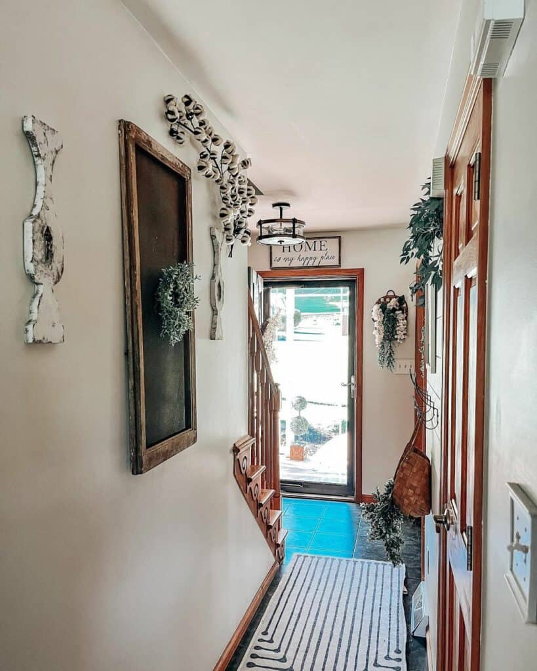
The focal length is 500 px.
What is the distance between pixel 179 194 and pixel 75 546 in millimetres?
1211

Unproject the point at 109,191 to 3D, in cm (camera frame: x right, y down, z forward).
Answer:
(-44, -40, 140)

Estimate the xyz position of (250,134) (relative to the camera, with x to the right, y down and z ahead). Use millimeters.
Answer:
(-89, -973, 2432)

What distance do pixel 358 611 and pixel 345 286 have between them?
2.83 metres

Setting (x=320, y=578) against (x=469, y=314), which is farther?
(x=320, y=578)

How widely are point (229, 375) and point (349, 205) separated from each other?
186 cm

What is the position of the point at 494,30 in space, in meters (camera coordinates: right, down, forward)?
(0.34, -0.46, 0.77)

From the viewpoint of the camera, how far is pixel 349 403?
486cm

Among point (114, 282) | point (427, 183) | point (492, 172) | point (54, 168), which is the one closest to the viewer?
point (492, 172)

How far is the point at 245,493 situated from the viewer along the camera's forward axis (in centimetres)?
270

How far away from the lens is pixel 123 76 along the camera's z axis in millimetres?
1485

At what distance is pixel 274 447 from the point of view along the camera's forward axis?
10.9 feet

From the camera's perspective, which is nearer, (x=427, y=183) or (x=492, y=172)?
(x=492, y=172)

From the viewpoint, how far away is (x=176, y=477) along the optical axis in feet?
6.05

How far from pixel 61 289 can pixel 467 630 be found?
122 cm

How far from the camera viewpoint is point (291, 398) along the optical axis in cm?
503

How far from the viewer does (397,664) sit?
2.38 meters

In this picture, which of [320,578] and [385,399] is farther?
[385,399]

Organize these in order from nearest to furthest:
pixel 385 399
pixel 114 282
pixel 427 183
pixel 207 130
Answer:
pixel 114 282
pixel 207 130
pixel 427 183
pixel 385 399

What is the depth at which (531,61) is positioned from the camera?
700mm

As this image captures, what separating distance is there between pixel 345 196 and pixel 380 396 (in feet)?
6.40

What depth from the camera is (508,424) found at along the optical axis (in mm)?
800

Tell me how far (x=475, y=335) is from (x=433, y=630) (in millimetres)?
1746
